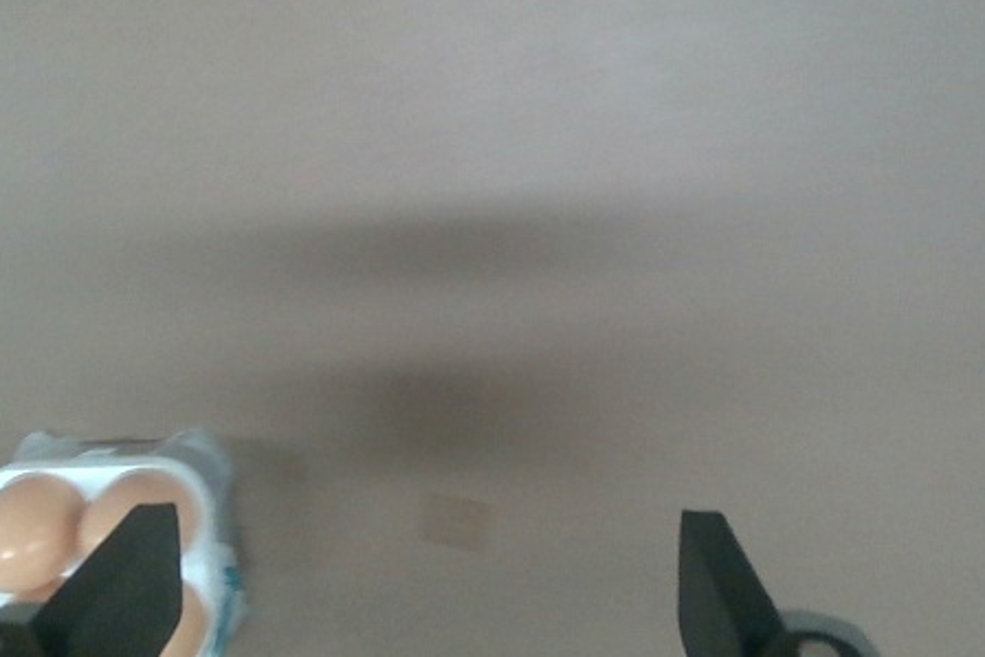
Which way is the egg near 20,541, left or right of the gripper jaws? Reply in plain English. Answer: To reach the egg near 20,541, the hand has to go left.
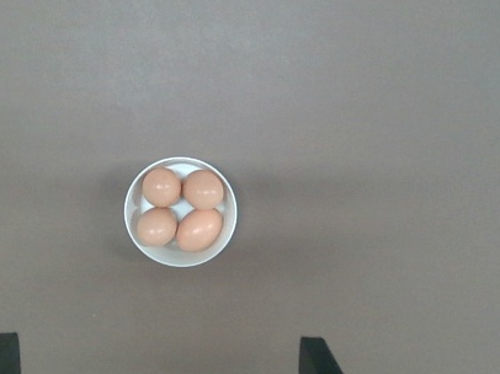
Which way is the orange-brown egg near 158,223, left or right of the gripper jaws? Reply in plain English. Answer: To reach the orange-brown egg near 158,223, the hand has to go left.
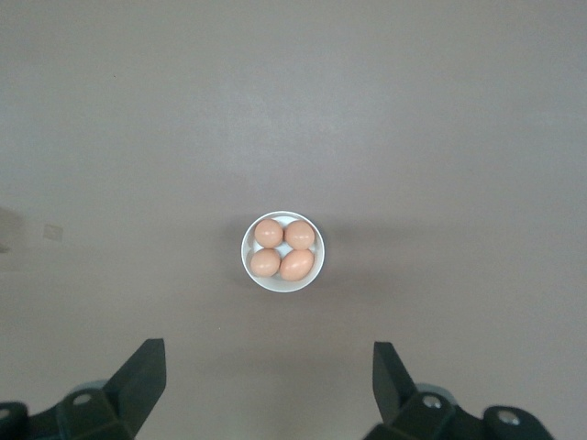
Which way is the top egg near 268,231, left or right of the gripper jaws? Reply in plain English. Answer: To reach the top egg near 268,231, the hand has to go left.
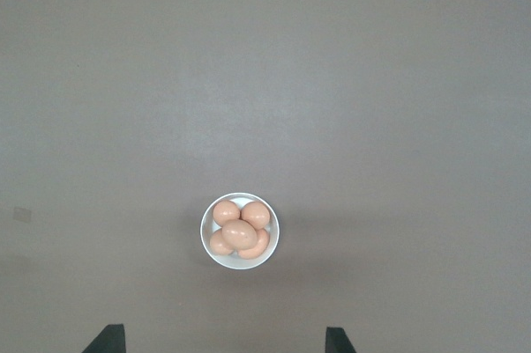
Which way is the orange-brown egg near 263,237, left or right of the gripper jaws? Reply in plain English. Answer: To reach the orange-brown egg near 263,237, the hand has to go right.
